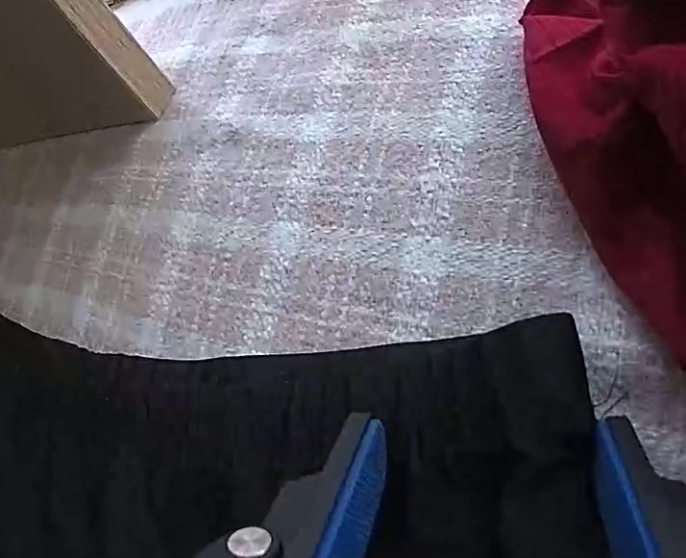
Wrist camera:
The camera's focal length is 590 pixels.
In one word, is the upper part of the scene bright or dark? Bright
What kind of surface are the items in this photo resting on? They are resting on a pale, checked fabric surface.
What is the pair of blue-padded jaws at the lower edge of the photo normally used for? Gripping and picking up objects
camera to the point at (255,432) distance pls
Give it in centimeters. Return JSON. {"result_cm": 15.4}
